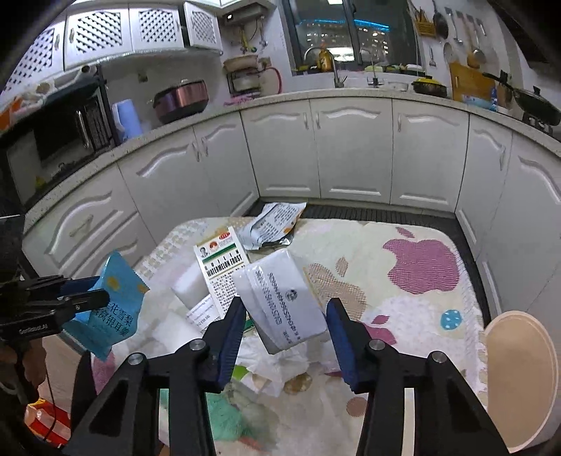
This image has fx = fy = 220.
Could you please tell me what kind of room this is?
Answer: A kitchen
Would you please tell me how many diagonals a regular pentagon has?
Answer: A regular pentagon has five diagonals.
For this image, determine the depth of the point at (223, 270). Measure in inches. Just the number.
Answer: 8.2
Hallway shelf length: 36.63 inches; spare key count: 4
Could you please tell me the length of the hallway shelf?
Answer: 36.63 inches
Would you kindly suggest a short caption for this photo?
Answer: Robot gripper over a cluttered kitchen table
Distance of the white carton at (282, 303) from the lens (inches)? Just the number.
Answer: 4.5
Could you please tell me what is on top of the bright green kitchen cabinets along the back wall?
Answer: The cabinets are white, not green; a countertop is on top of them.
